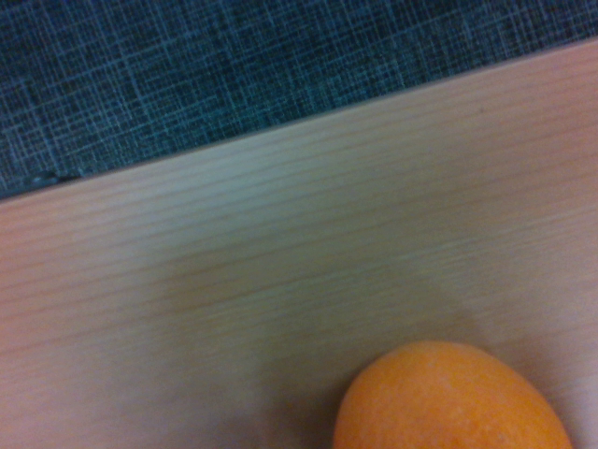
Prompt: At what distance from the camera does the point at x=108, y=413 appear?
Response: It's 115 mm away.

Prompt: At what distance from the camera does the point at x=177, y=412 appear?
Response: It's 115 mm away.

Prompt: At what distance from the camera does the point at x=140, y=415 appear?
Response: It's 115 mm away.

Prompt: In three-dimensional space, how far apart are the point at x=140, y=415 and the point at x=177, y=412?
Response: It's about 7 mm.

